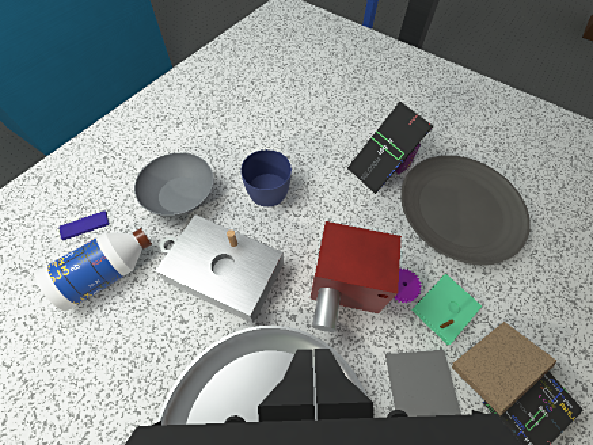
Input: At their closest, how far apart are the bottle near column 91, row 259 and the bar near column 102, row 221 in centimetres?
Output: 4.8
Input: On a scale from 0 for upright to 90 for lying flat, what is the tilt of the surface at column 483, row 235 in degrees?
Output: 90
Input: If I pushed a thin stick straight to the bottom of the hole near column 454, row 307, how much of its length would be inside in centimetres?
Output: 0.3
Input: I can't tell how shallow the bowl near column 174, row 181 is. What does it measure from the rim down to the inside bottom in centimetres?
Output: 3.6
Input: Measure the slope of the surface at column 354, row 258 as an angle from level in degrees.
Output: 0
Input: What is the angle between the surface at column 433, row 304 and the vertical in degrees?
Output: 90
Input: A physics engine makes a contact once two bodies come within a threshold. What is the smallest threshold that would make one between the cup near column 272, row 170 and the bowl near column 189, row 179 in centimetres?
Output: 4.7
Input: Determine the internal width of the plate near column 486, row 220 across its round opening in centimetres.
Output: 21.0
